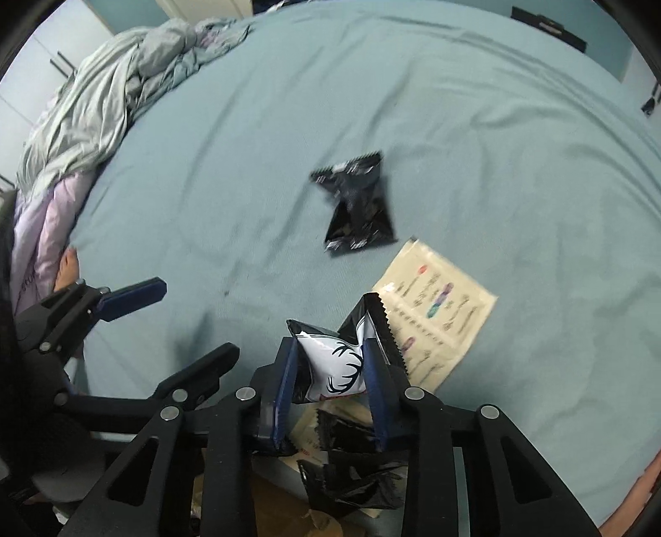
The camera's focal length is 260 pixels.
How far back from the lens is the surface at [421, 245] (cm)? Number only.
16.3

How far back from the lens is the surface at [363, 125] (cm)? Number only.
20.7

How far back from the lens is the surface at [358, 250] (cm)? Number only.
17.3

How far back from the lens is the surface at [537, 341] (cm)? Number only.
12.3

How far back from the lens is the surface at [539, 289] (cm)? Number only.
13.2

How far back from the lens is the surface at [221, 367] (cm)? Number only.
14.1

